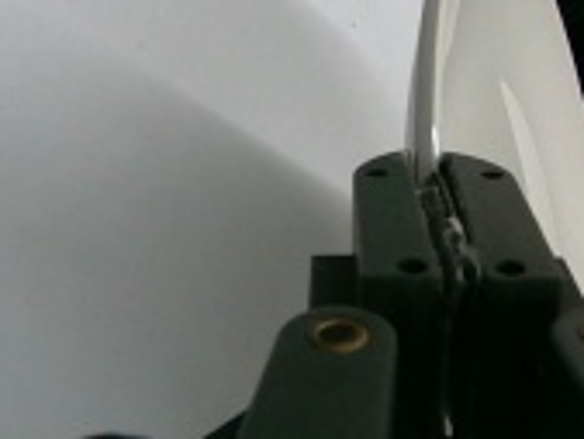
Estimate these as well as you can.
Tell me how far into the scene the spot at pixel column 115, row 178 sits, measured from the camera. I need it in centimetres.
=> about 19.1 centimetres
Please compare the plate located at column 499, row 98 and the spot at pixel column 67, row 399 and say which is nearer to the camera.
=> the spot at pixel column 67, row 399
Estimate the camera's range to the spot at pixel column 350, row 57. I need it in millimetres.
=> about 321 millimetres
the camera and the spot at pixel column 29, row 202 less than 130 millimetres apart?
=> no
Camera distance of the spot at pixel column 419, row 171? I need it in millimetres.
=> about 135 millimetres
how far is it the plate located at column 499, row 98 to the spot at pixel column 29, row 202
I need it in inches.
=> about 5.5 inches
